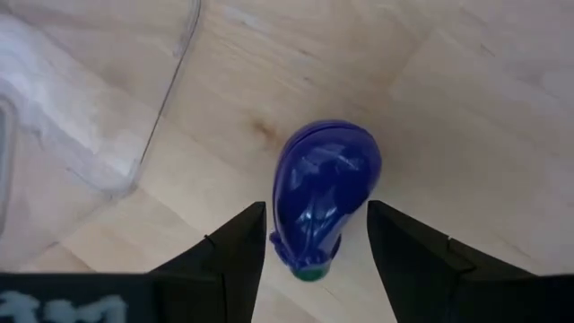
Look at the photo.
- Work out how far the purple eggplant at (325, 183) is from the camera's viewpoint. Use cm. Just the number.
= 9.7
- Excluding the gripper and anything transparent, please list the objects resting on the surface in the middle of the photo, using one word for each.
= Eggplant
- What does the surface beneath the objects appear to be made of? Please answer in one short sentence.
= The surface appears to be made of wood.
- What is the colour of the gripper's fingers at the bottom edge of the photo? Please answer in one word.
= Black
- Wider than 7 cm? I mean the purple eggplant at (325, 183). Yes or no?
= No
